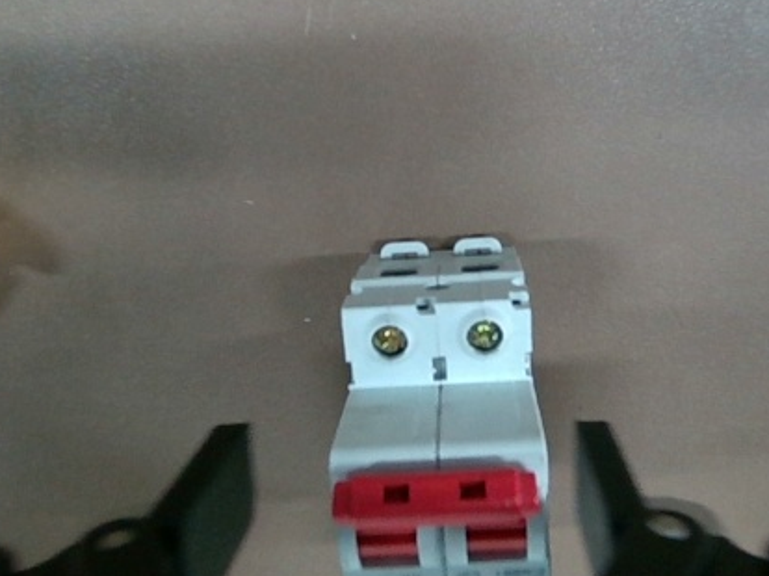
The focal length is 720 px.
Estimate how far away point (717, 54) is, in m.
0.165
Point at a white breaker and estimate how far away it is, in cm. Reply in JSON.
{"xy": [441, 467], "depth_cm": 11.6}
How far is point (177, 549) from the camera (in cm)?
11.6
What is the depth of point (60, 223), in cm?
17.4
